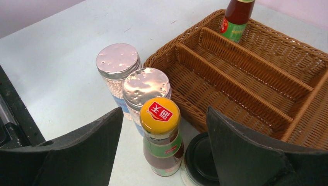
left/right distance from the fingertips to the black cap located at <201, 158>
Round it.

It comes to 4 cm to the right.

